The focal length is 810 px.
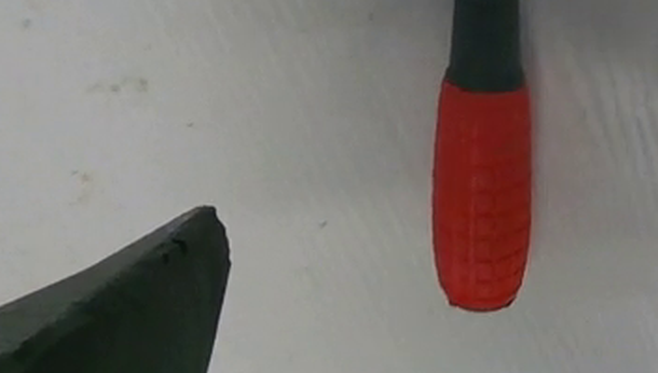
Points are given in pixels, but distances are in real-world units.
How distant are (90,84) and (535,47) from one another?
12.3cm

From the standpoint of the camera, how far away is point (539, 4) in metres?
0.165

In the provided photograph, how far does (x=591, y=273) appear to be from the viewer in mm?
196

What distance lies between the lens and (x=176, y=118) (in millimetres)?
223

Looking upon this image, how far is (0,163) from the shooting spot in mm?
261

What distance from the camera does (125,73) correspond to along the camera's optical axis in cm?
22.2

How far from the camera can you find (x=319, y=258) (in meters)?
0.229

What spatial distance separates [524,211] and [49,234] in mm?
159

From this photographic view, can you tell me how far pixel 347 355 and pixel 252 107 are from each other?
0.271ft

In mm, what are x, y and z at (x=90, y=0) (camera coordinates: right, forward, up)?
(-60, 214, 48)

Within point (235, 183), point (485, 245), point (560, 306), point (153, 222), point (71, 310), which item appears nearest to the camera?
point (71, 310)

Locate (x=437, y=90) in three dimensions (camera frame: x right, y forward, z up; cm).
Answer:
(2.6, 18.6, 2.2)

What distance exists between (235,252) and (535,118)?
0.102 metres

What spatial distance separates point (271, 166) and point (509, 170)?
0.071m

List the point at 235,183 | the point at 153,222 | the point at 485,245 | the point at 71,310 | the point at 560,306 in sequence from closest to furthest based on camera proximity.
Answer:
the point at 71,310
the point at 485,245
the point at 560,306
the point at 235,183
the point at 153,222

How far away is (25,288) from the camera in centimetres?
29.0

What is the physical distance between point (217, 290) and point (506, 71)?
7.2 cm

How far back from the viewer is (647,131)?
0.170 meters

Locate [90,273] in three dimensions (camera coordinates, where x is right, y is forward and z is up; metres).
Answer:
(-0.032, 0.118, -0.012)

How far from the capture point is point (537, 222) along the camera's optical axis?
19.4 centimetres

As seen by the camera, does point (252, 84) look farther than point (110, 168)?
No

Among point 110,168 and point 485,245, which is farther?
point 110,168

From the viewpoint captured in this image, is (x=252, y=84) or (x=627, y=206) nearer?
(x=627, y=206)
